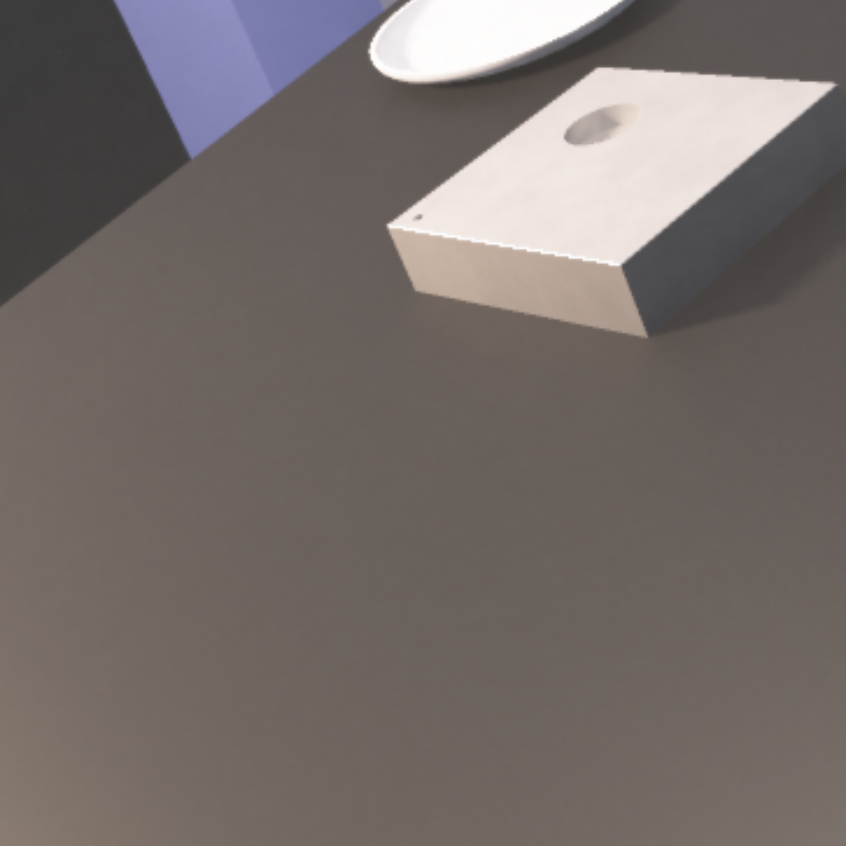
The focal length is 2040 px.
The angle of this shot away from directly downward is 61 degrees.
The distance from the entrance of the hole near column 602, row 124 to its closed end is 12 mm.
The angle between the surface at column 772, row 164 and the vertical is 0 degrees.
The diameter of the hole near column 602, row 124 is 41 mm.
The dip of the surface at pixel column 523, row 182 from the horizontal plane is 0 degrees.
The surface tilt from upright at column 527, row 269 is 0 degrees.
